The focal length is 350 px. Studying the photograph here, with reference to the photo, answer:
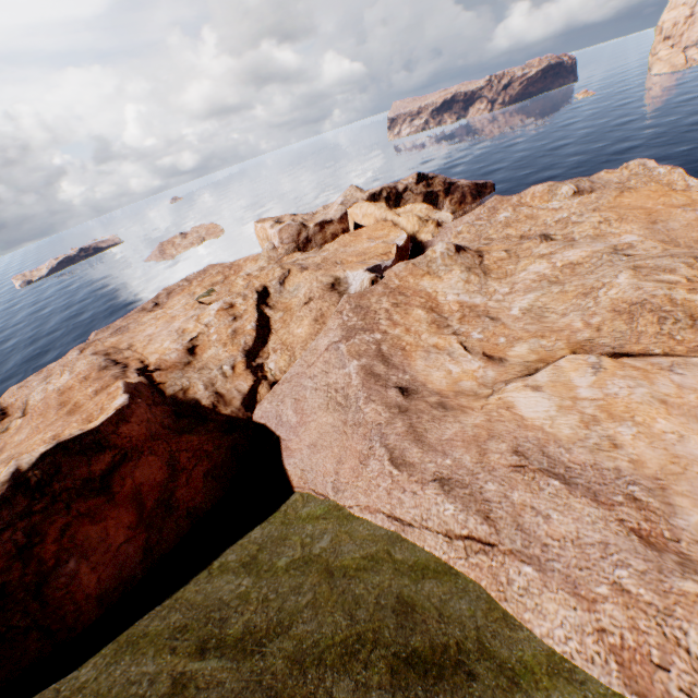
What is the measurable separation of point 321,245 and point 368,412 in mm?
46794

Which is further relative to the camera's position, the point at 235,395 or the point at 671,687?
the point at 235,395

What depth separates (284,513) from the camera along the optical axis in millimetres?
18766

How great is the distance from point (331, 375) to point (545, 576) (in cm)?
1661

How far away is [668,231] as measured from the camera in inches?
1087

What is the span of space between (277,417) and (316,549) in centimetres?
1204

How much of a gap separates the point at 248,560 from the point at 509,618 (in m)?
10.6

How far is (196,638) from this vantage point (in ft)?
37.6

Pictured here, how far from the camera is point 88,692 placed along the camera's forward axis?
10023 millimetres

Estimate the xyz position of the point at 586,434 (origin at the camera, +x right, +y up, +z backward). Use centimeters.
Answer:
(1050, -379, -1545)

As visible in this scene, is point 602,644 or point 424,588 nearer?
point 602,644

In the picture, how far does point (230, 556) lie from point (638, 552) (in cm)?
1574

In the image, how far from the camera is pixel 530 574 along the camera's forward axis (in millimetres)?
11938

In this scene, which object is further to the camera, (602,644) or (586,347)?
(586,347)

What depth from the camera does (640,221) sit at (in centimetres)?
2911

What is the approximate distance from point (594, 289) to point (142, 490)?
29.8 m

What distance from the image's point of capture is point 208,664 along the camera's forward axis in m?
10.5

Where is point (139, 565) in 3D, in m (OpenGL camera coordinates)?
(-9.49, -9.78, -15.77)

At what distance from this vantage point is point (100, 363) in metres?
34.5

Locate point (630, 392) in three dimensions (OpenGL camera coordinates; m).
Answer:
(13.43, -2.05, -16.62)

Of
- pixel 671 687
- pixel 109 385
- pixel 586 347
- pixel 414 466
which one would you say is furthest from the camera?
pixel 109 385

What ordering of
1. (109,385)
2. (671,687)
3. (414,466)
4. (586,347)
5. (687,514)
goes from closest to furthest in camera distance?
(671,687), (687,514), (414,466), (586,347), (109,385)

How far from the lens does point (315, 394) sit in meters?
25.6
